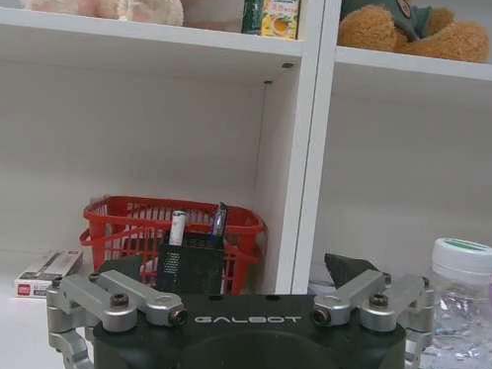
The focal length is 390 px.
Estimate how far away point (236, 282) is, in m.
0.526
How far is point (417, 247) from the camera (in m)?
0.712
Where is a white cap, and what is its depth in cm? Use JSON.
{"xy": [462, 260], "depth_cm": 21.9}
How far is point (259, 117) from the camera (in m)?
0.678
